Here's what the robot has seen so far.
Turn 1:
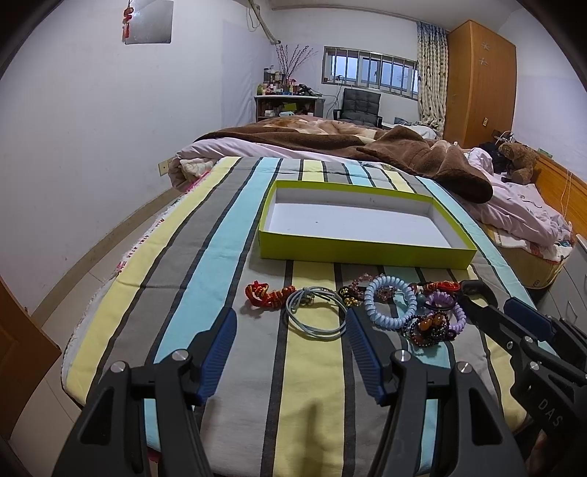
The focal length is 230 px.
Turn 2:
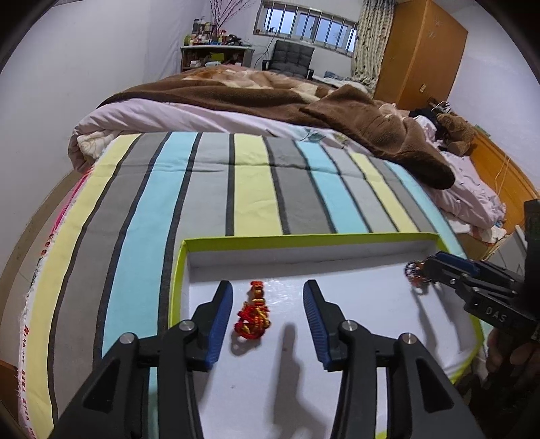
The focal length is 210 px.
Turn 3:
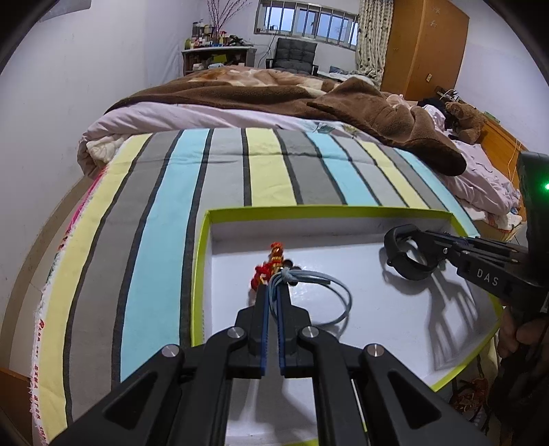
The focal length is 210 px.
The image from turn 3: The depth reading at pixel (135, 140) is 26.7 centimetres.
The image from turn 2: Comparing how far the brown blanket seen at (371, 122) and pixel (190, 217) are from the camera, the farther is the brown blanket seen at (371, 122).
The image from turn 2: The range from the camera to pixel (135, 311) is 11.8 centimetres.
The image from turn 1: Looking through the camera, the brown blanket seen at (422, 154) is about 67.4 centimetres away.
